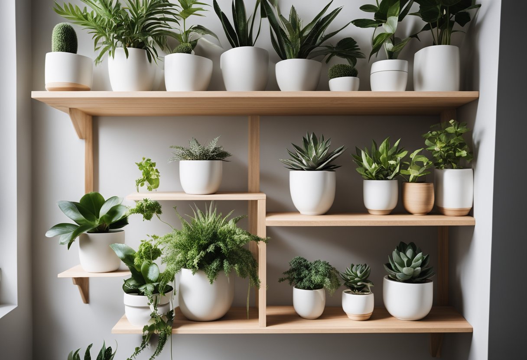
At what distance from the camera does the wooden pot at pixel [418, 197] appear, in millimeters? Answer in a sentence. From the lens, the wooden pot at pixel [418, 197] is about 1406 millimeters away.
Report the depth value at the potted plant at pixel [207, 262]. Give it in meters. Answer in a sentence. The potted plant at pixel [207, 262] lies at roughly 1.366 meters from the camera.
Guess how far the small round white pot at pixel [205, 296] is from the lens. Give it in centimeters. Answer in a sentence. From the lens, the small round white pot at pixel [205, 296] is about 137.7 centimeters away.
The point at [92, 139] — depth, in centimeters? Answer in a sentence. In camera coordinates, the point at [92, 139] has a depth of 157.2 centimeters.
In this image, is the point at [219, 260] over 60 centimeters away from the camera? Yep.
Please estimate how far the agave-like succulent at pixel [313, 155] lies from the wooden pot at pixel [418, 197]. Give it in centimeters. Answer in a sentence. The straight-line distance between the agave-like succulent at pixel [313, 155] and the wooden pot at pixel [418, 197] is 32.1 centimeters.
